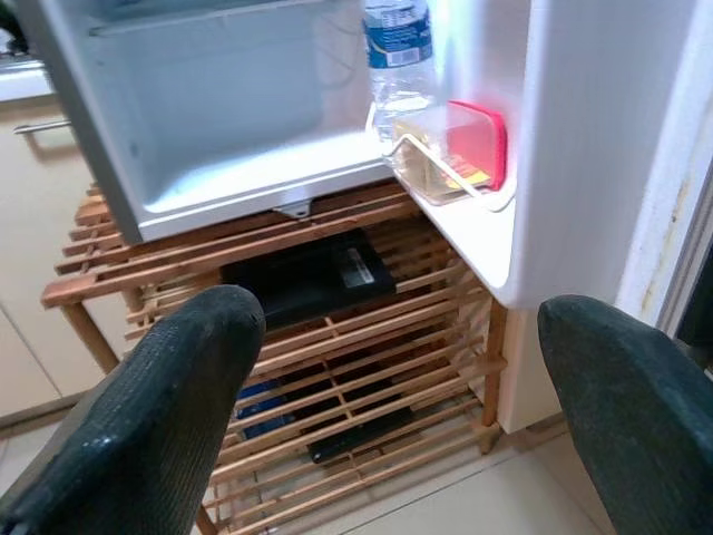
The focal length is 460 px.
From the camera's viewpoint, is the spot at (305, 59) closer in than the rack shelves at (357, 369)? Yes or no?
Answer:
Yes
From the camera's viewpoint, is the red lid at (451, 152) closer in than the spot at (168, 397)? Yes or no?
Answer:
No
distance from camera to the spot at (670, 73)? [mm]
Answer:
204 mm
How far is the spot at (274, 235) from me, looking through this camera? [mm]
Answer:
525 mm
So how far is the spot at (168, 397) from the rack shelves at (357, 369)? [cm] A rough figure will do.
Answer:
81 cm
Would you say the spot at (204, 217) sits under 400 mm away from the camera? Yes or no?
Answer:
No
